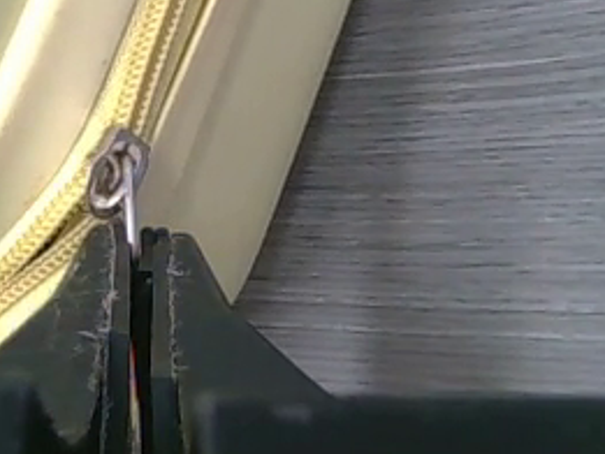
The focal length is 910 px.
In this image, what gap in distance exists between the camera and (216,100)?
0.590 feet

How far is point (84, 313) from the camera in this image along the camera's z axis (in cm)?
10.2

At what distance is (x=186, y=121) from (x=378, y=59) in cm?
11.3

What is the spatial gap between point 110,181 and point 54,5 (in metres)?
0.030

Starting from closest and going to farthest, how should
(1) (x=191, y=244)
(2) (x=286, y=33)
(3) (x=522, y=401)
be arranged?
(3) (x=522, y=401)
(1) (x=191, y=244)
(2) (x=286, y=33)

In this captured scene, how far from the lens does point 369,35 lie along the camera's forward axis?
0.270 meters

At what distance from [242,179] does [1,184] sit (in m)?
0.074

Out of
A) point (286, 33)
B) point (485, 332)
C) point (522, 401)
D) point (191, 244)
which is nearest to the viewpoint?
point (522, 401)

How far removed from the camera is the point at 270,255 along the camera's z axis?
261 mm

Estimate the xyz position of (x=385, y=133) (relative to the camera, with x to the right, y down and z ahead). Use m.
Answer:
(0.023, -0.027, 0.259)

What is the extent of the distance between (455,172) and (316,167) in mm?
39

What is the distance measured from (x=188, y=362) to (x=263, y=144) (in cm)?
12.7

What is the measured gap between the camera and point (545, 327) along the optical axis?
23.1cm

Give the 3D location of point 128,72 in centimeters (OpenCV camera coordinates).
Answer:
(-2.9, -2.6, 15.0)

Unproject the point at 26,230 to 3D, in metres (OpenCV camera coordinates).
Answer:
(-0.045, 0.001, 0.146)

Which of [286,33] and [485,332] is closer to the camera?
[286,33]

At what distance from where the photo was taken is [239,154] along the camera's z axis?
0.656 ft

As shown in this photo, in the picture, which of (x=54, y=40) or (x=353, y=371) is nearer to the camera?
(x=54, y=40)

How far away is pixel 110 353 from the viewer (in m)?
0.092

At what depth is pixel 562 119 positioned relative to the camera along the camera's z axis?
24.3 centimetres

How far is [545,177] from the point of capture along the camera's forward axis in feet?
0.789

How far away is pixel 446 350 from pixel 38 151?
0.129 m
